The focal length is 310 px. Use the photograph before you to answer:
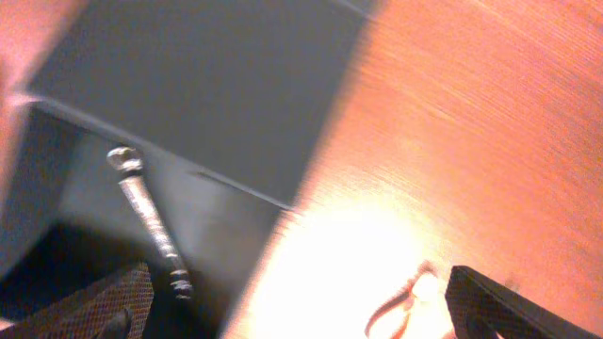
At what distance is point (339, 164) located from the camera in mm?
303

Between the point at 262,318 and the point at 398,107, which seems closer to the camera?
the point at 398,107

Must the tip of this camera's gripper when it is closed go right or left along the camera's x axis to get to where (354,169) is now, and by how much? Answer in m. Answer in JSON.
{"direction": "right", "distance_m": 0.056}

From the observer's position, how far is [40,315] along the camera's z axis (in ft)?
0.203

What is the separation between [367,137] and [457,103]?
0.092 metres

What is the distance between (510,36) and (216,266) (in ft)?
1.196

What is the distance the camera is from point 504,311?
0.069 metres

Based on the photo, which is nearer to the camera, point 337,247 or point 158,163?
point 158,163

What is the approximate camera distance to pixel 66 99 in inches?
7.89

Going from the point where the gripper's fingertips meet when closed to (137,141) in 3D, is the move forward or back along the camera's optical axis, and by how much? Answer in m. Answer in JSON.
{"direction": "forward", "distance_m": 0.113}

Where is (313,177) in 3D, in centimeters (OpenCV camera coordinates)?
(1.4, 0.9, 30.6)

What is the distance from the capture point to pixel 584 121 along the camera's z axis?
0.994 feet

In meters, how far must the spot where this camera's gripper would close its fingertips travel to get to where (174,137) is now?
0.157

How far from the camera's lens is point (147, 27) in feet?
0.731

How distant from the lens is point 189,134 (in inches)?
8.50

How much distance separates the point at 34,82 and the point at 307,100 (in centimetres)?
18.5

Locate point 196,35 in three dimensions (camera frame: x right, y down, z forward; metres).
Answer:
(-0.078, -0.101, 0.231)

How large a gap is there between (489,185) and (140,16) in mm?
353

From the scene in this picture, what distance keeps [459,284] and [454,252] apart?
28.1cm

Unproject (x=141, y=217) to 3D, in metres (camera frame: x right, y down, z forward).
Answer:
(-0.158, 0.050, 0.306)

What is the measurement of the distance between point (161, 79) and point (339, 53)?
0.143m

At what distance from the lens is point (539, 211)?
12.81 inches

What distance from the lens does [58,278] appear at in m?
0.295

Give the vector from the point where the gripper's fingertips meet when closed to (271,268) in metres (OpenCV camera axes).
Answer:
(-0.029, 0.073, 0.235)

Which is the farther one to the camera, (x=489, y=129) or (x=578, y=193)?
(x=578, y=193)
